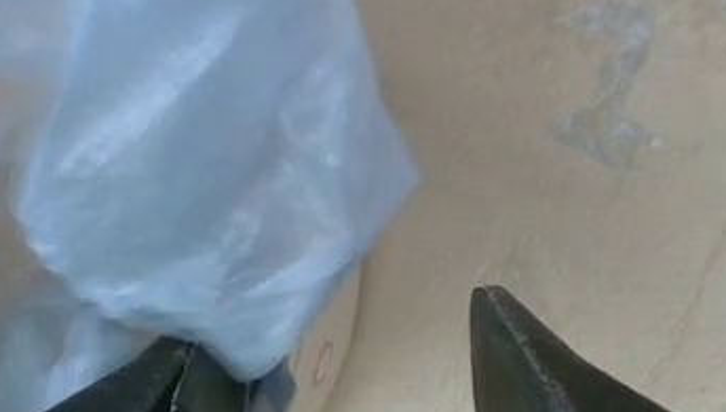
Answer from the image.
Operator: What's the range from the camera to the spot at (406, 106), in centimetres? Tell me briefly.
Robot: Looks like 33.3 cm.
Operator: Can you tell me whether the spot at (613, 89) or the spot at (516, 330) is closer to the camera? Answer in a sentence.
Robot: The spot at (516, 330) is closer.
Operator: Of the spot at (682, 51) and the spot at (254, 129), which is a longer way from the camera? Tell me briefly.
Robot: the spot at (682, 51)
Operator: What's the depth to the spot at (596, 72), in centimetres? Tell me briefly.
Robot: About 31.2 cm.
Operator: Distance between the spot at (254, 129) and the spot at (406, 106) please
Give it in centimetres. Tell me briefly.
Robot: Roughly 20.6 cm.
